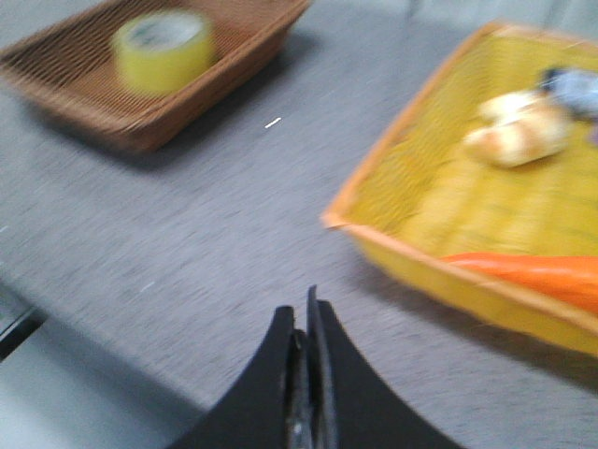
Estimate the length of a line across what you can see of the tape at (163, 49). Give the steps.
True span ~ 11.8 cm
Opposite edges: (115, 60), (213, 44)
Span in the image = sqrt((213 - 115)**2 + (60 - 44)**2) = 99 px
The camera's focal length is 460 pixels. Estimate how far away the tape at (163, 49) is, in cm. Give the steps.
Distance from the camera = focal length * true span / span in the image = 460 * 11.8 / 99 = 54.8 cm
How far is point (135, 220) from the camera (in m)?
0.428
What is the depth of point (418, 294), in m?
0.366
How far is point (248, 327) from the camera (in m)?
0.347
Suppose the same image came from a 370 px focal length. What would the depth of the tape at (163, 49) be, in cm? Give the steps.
Distance from the camera = focal length * true span / span in the image = 370 * 11.8 / 99 = 44.1 cm
